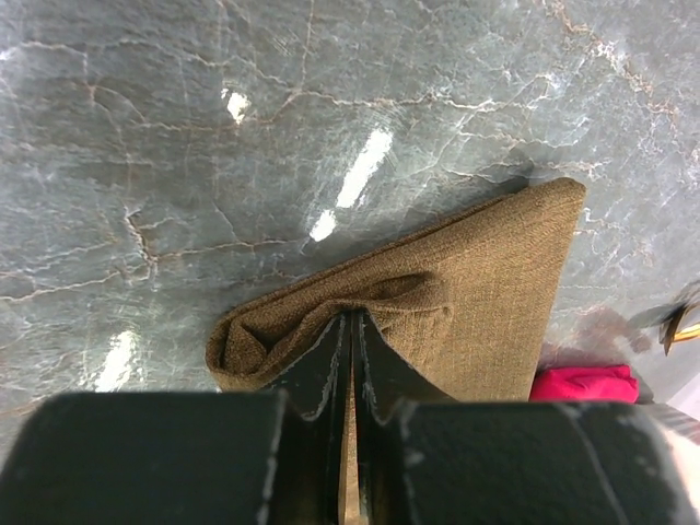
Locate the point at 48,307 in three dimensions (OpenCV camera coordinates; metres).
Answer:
(-0.075, 0.011, 0.103)

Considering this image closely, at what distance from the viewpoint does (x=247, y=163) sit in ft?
0.349

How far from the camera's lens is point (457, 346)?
189 millimetres

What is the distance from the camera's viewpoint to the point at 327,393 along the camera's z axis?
0.079 m

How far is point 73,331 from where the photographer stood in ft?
0.363

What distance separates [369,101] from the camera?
11.2cm

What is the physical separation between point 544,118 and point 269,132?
10.0cm

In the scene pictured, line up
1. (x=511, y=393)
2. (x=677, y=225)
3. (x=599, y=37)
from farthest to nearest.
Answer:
1. (x=677, y=225)
2. (x=511, y=393)
3. (x=599, y=37)

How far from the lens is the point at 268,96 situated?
0.099m

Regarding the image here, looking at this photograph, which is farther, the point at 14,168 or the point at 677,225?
the point at 677,225

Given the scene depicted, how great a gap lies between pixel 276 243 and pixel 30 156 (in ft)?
0.198

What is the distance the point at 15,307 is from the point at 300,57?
3.48 inches

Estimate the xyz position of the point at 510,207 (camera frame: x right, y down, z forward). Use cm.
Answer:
(5.6, -2.1, 15.5)

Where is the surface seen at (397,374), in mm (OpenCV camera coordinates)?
(9, 23, 90)

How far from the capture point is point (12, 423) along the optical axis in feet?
0.388

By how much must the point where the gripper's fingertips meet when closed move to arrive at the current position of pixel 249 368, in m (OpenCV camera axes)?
(-0.032, 0.014, -0.015)

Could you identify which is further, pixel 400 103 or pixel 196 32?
pixel 400 103

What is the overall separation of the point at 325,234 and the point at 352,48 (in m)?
0.053

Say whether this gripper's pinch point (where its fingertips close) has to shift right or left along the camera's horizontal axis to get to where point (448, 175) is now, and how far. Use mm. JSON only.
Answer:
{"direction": "right", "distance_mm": 33}

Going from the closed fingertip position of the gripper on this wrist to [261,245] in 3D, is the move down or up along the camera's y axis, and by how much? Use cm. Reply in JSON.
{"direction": "up", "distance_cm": 2.4}

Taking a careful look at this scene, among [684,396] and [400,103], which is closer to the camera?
[400,103]

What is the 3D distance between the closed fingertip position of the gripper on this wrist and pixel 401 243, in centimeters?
3.1

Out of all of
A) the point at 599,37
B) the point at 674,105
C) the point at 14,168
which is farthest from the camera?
the point at 674,105

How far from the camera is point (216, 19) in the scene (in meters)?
0.085

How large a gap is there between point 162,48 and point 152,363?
0.293ft

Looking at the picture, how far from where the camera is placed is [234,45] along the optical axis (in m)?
0.089

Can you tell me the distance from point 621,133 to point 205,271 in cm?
17.4
